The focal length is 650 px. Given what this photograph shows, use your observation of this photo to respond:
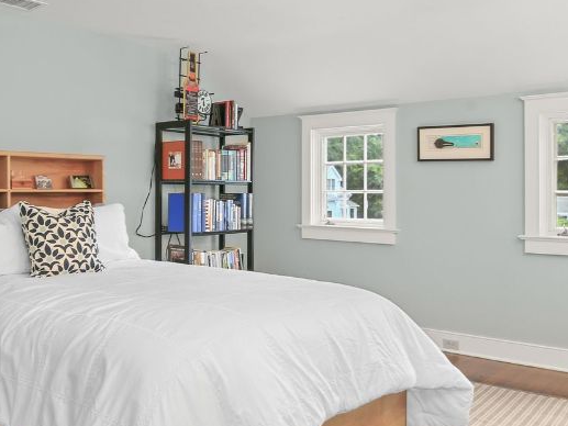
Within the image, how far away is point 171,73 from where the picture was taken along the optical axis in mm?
5215

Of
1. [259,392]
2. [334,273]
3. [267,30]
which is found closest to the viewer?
[259,392]

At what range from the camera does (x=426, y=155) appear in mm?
5082

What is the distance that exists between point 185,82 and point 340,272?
6.63 ft

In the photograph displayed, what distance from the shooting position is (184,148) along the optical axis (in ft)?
16.5

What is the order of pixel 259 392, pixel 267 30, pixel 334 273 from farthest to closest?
pixel 334 273 > pixel 267 30 > pixel 259 392

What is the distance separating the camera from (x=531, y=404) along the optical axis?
12.6 ft

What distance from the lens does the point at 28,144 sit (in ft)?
13.8

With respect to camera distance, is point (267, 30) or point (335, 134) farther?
point (335, 134)

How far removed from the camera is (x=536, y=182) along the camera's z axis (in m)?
4.66

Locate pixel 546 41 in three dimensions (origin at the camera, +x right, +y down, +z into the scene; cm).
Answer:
(158, -106, 424)

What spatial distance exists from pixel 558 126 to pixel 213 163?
2492 mm

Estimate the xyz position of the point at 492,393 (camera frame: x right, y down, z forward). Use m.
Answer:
(1.18, 1.04, 4.02)

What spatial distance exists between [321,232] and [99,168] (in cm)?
202

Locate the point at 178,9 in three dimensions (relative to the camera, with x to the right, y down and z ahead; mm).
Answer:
(-669, -1280, 4012)

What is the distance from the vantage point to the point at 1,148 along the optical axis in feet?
13.3

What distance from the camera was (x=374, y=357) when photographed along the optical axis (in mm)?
2691

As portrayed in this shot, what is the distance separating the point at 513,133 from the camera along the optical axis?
4739 mm

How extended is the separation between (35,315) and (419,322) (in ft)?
11.1

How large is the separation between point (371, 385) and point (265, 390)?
26.2 inches

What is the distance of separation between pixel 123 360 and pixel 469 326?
11.5 feet

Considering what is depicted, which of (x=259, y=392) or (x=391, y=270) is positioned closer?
(x=259, y=392)
